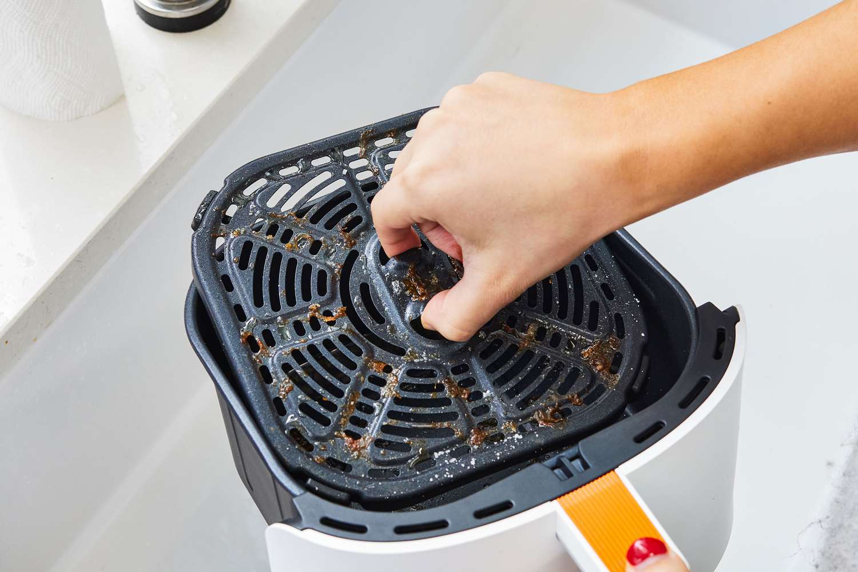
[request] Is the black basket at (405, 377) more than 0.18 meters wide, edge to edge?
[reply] yes
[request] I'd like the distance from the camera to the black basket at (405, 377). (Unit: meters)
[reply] 0.57 meters
